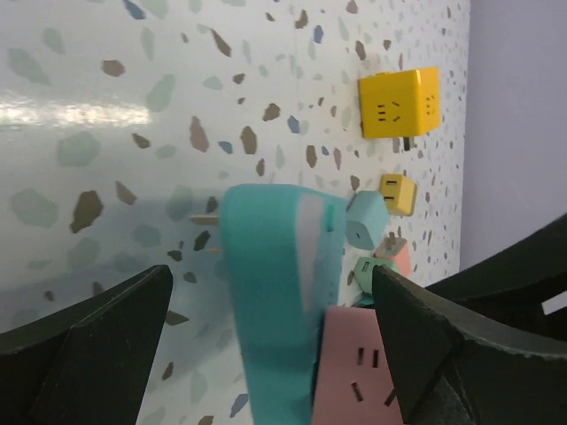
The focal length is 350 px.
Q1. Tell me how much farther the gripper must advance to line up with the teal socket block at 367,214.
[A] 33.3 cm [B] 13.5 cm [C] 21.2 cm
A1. [B]

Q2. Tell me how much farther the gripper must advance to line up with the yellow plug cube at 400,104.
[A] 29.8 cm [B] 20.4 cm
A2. [B]

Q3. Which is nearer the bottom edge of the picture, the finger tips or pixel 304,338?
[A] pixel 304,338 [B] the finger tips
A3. [A]

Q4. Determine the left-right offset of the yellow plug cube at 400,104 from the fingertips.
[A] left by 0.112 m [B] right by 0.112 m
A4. [B]

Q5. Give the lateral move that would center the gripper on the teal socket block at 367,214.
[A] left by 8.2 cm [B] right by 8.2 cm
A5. [B]

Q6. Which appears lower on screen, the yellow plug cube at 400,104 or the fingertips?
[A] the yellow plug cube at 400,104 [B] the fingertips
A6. [B]

